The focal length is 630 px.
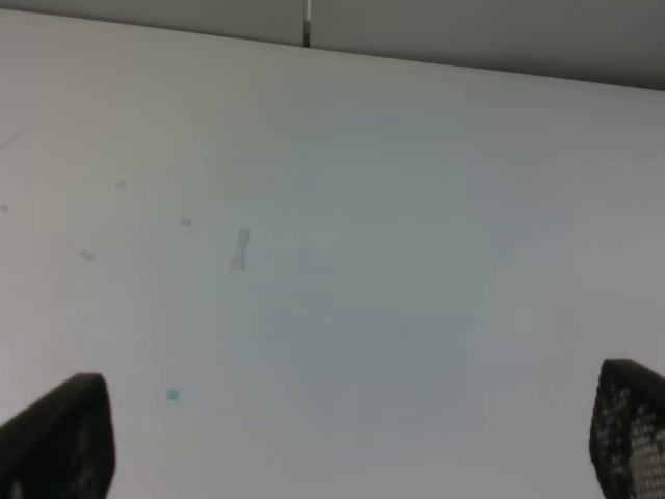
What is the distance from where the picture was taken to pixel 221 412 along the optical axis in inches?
15.57

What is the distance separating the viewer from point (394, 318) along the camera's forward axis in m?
0.449

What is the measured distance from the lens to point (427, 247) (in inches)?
19.45

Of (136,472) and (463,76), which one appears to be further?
(463,76)

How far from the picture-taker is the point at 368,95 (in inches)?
24.19

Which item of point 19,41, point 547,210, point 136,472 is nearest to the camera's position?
point 136,472

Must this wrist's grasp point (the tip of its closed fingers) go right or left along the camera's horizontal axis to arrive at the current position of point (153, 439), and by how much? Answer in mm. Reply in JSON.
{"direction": "left", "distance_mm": 111}

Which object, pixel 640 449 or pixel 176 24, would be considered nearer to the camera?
pixel 640 449

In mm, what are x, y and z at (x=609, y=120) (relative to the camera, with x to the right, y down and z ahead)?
(265, -125, 615)

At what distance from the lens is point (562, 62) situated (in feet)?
2.175

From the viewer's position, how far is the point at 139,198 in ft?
1.642

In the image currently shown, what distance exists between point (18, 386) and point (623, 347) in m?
0.402

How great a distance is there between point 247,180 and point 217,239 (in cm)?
6.7

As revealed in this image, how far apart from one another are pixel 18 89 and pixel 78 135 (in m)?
0.088

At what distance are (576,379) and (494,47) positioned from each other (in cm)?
37.0

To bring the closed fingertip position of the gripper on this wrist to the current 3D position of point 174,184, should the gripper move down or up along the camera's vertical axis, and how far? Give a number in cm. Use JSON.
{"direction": "up", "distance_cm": 8.3}

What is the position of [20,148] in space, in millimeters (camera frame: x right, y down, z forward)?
(-260, -84, 530)

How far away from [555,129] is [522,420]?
308mm

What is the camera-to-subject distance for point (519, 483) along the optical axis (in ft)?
1.248

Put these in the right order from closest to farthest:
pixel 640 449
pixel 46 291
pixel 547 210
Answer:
pixel 640 449 → pixel 46 291 → pixel 547 210

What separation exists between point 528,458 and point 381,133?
31.0cm

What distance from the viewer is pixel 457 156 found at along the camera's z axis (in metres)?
0.566

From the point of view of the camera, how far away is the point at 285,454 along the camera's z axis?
0.381 m

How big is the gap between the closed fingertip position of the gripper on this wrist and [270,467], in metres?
0.277

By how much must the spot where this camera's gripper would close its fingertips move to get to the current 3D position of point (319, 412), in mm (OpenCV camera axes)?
(-12, 72, 280)

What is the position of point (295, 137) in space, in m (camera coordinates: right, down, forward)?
(-0.035, -0.100, 0.565)

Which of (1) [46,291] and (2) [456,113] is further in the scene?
(2) [456,113]
